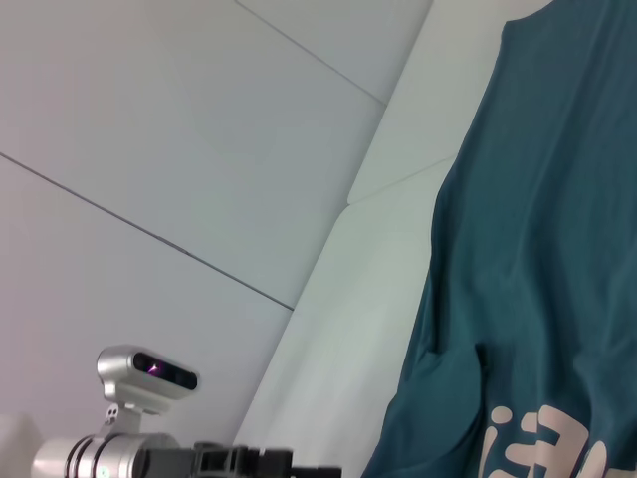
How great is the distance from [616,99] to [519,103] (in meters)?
0.135

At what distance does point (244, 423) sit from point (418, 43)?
0.691m

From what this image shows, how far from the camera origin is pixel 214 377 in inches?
35.32

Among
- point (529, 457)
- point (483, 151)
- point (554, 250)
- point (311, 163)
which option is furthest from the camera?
point (311, 163)

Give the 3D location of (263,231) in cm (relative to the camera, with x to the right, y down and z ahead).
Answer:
(-9.5, -1.6, 94.6)

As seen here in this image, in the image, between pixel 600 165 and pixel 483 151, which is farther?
pixel 483 151

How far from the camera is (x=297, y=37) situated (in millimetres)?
997

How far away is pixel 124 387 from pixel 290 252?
1.649ft

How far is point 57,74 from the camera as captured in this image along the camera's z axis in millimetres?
854

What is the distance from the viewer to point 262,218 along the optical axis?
947mm

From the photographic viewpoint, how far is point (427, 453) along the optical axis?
1.421 feet

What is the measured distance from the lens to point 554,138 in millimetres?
492

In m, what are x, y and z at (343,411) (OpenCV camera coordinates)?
(0.020, 0.171, 0.606)

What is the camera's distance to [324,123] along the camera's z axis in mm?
1002

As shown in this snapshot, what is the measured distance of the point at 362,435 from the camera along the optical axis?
54.8 centimetres

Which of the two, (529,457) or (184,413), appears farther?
(184,413)

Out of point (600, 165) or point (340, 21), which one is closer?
point (600, 165)

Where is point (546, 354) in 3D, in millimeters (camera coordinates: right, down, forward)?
(136, 69, 372)

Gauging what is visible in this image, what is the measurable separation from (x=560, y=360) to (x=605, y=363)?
33 millimetres

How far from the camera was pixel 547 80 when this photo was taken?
0.556 metres

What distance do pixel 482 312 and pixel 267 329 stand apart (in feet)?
1.688

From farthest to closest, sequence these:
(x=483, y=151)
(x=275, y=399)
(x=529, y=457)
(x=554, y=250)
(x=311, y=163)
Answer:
(x=311, y=163)
(x=275, y=399)
(x=483, y=151)
(x=554, y=250)
(x=529, y=457)

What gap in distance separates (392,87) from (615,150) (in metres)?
0.667
